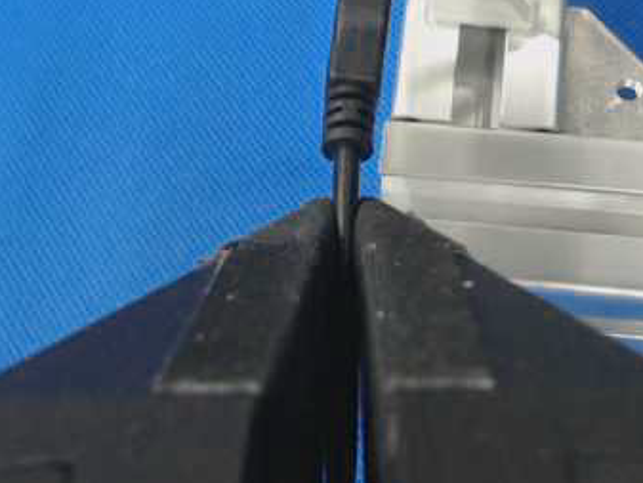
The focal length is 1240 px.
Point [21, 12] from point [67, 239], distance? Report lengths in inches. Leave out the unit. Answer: 2.2
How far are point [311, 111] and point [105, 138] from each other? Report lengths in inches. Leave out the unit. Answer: 1.7
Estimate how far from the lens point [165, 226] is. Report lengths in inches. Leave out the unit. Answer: 9.5
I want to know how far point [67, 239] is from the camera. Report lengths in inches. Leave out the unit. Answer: 9.5
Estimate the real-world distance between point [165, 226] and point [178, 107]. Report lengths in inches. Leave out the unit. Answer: 1.1
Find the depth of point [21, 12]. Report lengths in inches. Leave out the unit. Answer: 10.5
